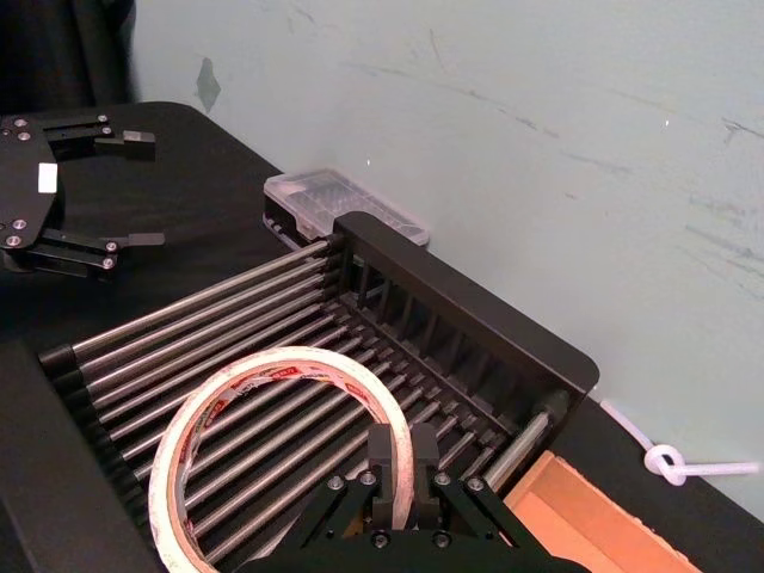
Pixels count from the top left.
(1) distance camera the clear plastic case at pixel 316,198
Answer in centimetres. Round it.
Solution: 46 centimeters.
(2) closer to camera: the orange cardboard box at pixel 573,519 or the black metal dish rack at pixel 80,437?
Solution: The black metal dish rack.
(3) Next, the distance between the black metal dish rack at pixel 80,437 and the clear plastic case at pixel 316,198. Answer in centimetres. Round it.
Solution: 31 centimeters.
